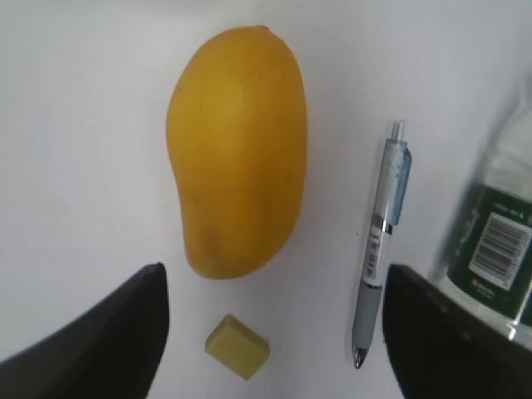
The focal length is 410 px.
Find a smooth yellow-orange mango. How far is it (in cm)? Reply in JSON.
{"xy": [237, 120], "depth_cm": 16.3}
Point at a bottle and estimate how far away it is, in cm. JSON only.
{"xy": [483, 270], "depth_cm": 20.1}
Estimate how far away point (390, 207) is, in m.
0.22
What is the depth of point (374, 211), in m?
0.23
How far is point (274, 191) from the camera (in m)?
0.17
